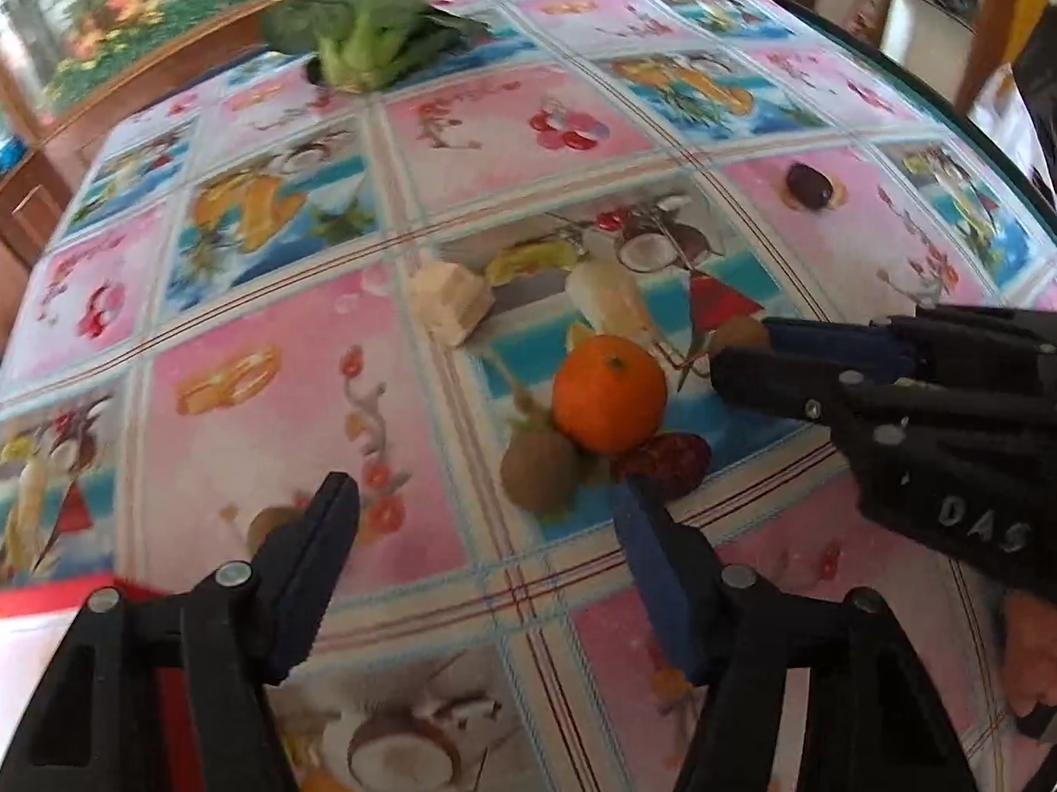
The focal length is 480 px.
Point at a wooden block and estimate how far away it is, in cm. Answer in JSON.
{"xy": [451, 300], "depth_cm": 15.1}
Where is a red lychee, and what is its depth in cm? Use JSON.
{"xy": [660, 462], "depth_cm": 12.2}
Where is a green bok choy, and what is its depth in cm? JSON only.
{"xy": [369, 25], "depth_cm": 25.1}
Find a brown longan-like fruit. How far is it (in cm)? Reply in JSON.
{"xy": [541, 468], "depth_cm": 12.2}
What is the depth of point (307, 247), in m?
0.208
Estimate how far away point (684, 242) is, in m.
0.179
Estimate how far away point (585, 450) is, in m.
0.128
